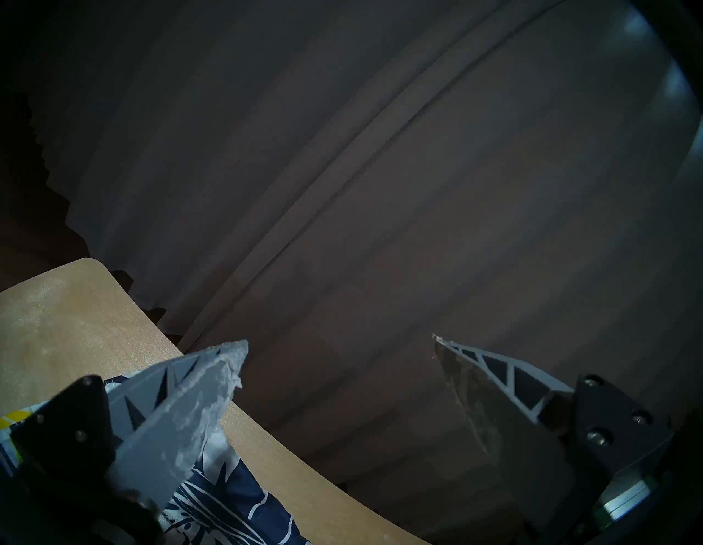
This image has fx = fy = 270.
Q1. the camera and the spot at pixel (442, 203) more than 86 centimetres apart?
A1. no

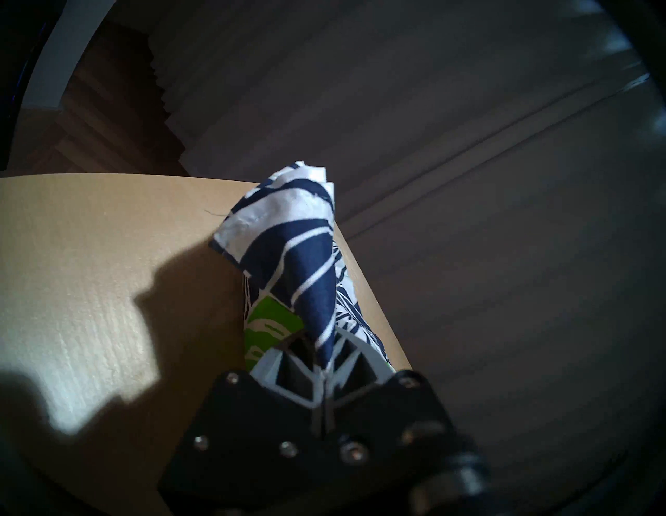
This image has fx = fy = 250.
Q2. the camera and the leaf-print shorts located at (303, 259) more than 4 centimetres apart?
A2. yes

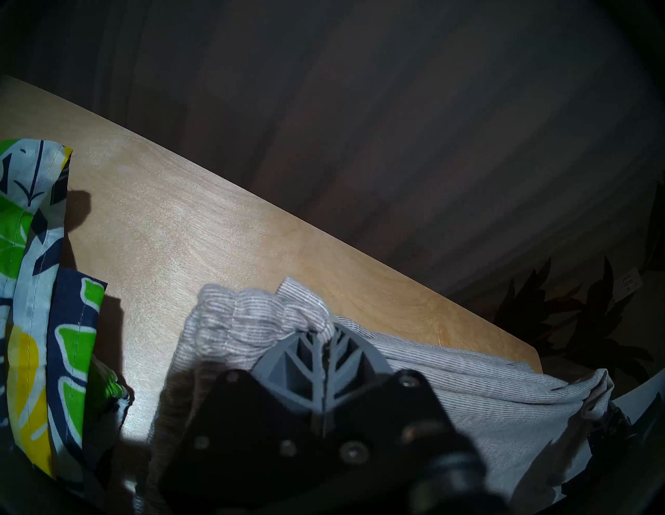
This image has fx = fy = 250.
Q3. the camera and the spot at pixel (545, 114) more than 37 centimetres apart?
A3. yes

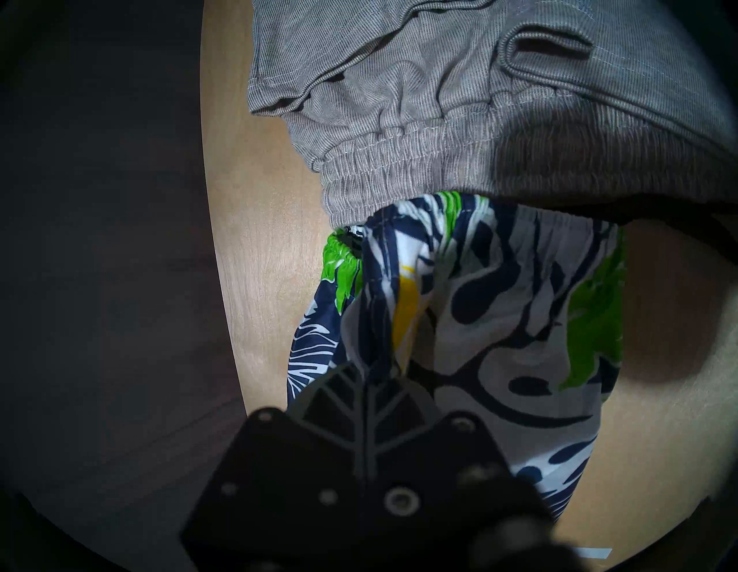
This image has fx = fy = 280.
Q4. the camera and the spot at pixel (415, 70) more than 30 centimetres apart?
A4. no

